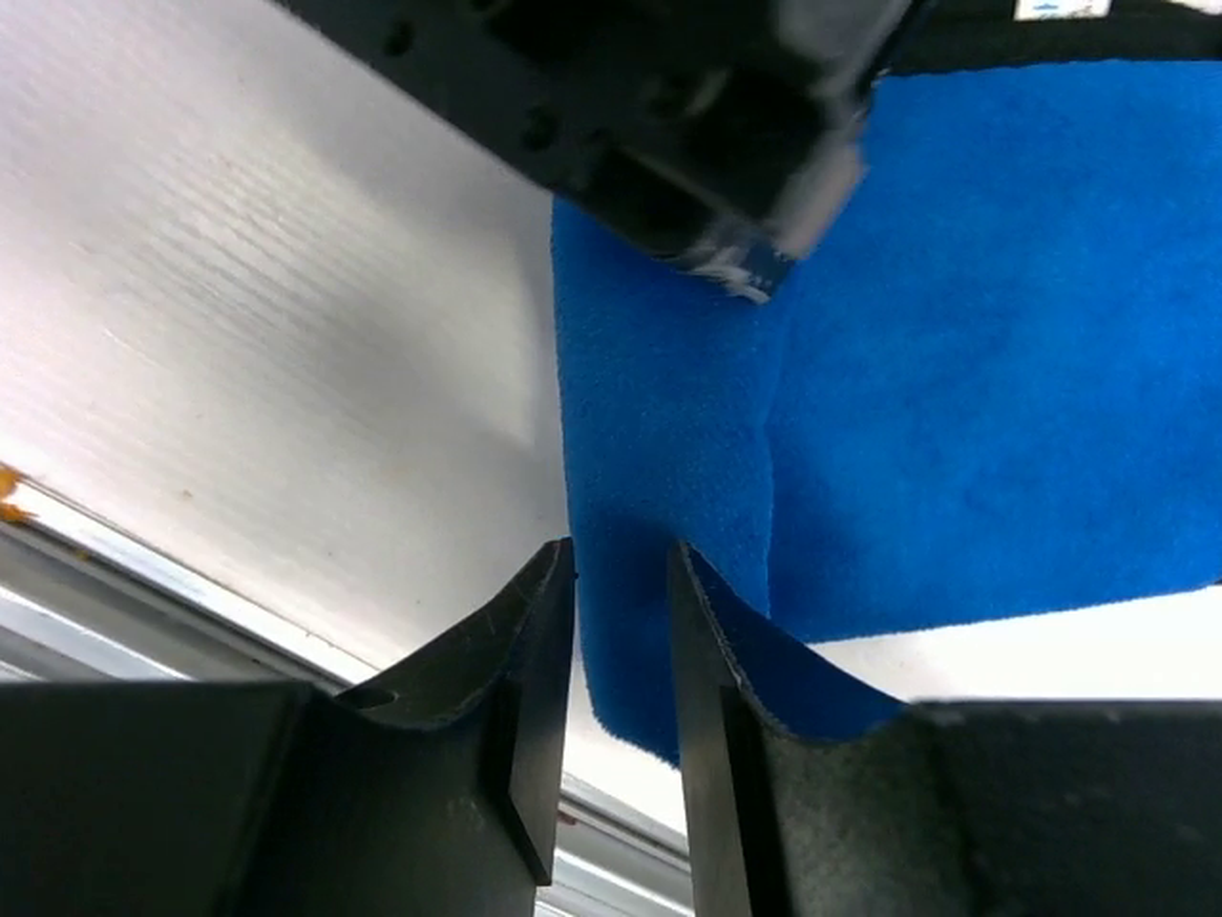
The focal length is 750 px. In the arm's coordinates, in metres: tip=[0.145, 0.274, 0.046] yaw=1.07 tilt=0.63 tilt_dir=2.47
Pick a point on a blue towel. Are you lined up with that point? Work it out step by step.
Blue towel: pixel (961, 428)
Going straight down, the gripper lands at: (612, 539)
Offset right in the image ≈ 0.087 m
Offset up in the image ≈ 0.019 m
Image right, in the arm's axes = (cos(yaw), sin(yaw)) = (cos(1.07), sin(1.07)) = (0.480, 0.877)
Image up, in the arm's axes = (-sin(yaw), cos(yaw)) = (-0.877, 0.480)
Move = offset right × image right + offset up × image up = 0.087 × (0.480, 0.877) + 0.019 × (-0.877, 0.480) = (0.025, 0.085) m
New position = tip + move = (0.145, 0.274) + (0.025, 0.085) = (0.170, 0.359) m
Length of the move = √(0.025² + 0.085²) = 0.089 m
Lined up (within 0.02 m)? 0.089 ≥ 0.02, so no
